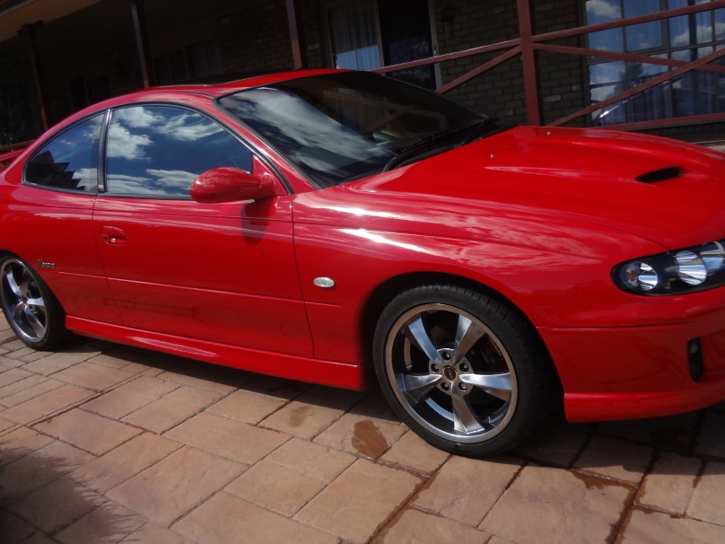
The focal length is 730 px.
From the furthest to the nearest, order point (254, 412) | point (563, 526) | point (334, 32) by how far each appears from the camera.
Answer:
1. point (334, 32)
2. point (254, 412)
3. point (563, 526)

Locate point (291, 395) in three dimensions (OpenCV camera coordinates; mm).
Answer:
(-363, 629, 3720)

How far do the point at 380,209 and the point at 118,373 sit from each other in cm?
234

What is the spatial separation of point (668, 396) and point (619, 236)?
1.83 ft

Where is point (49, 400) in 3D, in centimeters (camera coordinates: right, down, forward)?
(-174, 72, 411)

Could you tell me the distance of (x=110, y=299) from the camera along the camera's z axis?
4.09 meters

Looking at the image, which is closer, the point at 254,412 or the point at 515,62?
the point at 254,412

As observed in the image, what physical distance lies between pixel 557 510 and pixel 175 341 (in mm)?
2197

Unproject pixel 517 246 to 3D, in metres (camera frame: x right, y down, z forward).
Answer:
(0.54, -0.09, 2.52)

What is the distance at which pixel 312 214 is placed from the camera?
3.04 metres

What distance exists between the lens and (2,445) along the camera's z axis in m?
3.60

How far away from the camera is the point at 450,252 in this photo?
262 cm

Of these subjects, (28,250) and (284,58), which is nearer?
(28,250)

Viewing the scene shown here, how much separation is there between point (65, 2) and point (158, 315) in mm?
6758

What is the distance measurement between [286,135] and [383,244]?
885 mm

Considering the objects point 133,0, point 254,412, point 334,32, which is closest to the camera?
point 254,412

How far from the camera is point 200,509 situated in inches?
110

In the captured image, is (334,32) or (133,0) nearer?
(133,0)

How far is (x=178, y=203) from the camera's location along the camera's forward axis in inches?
140

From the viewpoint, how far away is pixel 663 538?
7.26ft

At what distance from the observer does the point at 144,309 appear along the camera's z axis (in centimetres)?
391

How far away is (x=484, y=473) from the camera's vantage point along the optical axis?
2.73 m

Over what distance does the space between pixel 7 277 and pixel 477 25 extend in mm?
6910
